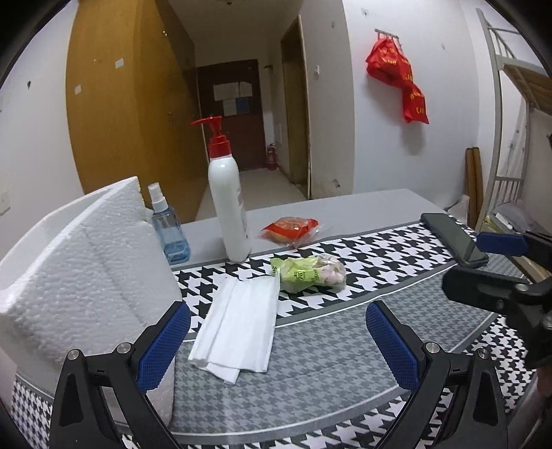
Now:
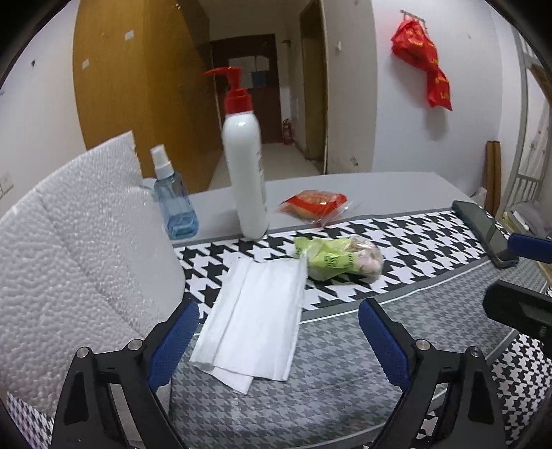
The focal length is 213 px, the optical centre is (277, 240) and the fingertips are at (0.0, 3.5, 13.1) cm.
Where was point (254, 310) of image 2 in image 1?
[239, 318]
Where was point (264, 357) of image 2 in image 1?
[249, 354]
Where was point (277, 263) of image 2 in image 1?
[258, 281]
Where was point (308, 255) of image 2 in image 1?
[281, 272]
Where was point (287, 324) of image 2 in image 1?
[266, 328]
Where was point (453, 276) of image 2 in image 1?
[416, 281]
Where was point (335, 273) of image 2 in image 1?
[305, 286]
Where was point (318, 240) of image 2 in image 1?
[290, 260]
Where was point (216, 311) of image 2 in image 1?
[208, 321]
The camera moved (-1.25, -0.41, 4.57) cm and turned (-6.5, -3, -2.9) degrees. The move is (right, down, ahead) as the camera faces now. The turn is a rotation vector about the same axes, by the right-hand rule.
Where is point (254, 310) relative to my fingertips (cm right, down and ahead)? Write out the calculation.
Match in image 1: (239, 318)
Lens distortion: too large to triangulate
Estimated depth ≈ 17.1 cm
Right of the camera ≈ -1.9 cm
Down from the camera ≈ 5.8 cm
From the fingertips = (right, down, depth) - fingertips = (-1.9, 5.8, 17.1) - (0.0, 3.5, 13.1) = (-1.9, 2.3, 4.0) cm
Between the fingers? no
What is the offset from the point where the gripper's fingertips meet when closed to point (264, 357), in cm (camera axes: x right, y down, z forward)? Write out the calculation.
Match in image 1: (249, 354)
Lens distortion: large, but it has little effect on this depth
Corrected for the turn = (249, 354) rotated by (6.5, 3, 2.9) degrees = (257, 323)
Parallax in y = 323 - 357 = -34 px
Pixels from centre = 323 - 240 = 83 px
Depth = (focal length * move down - pixels from centre * move ahead) / parallax = (213 * (-0.41) - 83 * 4.57) / (-34) = (-87.33 - 379.31) / (-34) = -466.64 / (-34) = 13.7 cm
Right of the camera ≈ -0.9 cm
Down from the camera ≈ 8.5 cm
From the fingertips = (right, down, depth) - fingertips = (-0.9, 8.5, 13.7) - (0.0, 3.5, 13.1) = (-0.9, 5.0, 0.6) cm
Between the fingers? no
